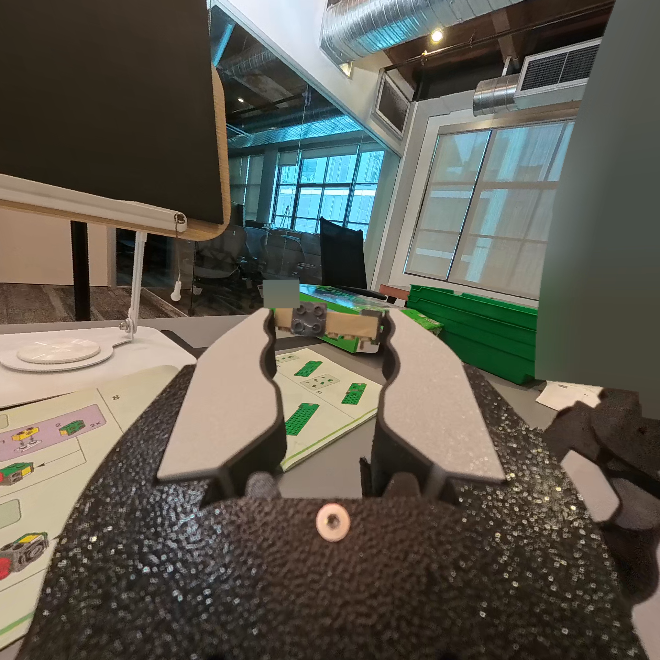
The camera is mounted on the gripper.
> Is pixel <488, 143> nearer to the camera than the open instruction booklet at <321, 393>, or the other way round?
open instruction booklet at <321, 393>
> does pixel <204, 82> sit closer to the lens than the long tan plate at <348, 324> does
No.
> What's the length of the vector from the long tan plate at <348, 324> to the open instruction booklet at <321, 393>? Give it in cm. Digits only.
21.2
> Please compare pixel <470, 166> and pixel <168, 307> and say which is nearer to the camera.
pixel <168, 307>
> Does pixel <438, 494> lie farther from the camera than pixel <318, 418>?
No.
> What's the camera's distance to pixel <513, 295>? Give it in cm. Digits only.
367.0
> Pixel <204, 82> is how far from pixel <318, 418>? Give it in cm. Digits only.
42.1
